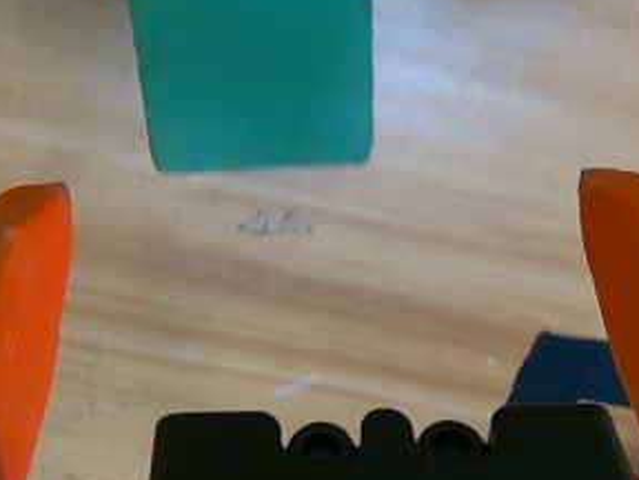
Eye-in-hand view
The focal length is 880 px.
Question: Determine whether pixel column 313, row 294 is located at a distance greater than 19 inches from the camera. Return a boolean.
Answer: false

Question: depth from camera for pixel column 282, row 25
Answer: 6 inches

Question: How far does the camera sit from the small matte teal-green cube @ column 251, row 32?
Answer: 6 inches

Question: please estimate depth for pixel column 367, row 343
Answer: 9 inches

